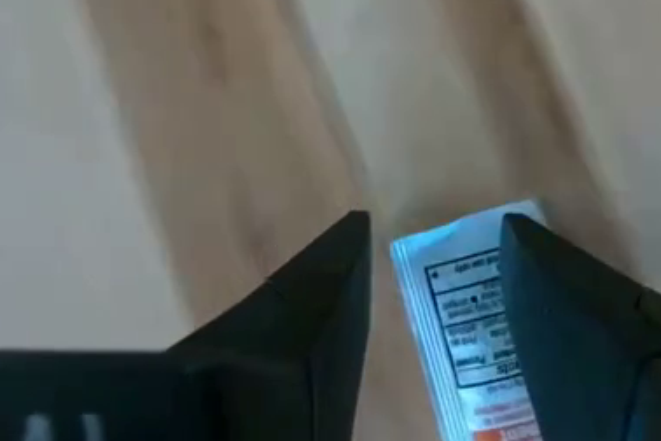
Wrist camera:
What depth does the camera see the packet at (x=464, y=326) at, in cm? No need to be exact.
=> roughly 11 centimeters
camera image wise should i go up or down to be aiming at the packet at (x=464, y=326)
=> down
